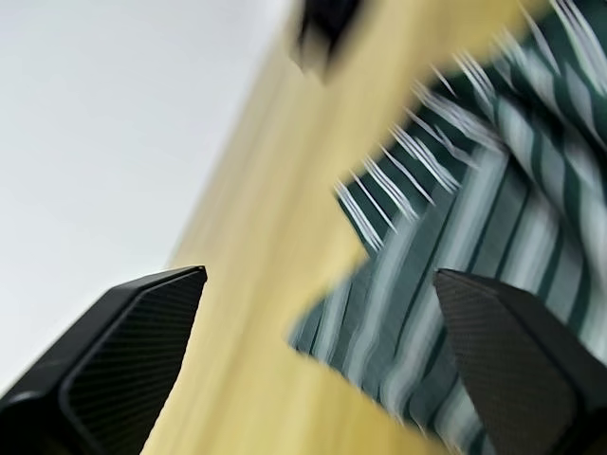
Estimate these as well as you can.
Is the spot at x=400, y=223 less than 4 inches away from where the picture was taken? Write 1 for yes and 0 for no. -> 0
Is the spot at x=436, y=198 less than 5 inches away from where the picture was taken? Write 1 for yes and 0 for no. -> 0
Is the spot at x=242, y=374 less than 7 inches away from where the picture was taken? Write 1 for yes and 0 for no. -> 0
